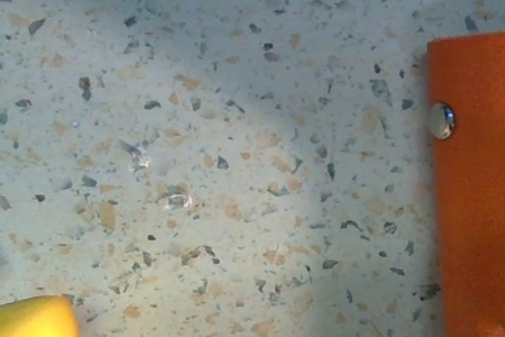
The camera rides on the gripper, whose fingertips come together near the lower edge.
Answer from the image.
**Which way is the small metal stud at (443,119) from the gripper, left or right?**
Right

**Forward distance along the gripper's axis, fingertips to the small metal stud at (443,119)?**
13 millimeters

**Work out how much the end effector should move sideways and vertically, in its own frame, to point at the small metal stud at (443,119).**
Right by 20 millimeters, up by 36 millimeters

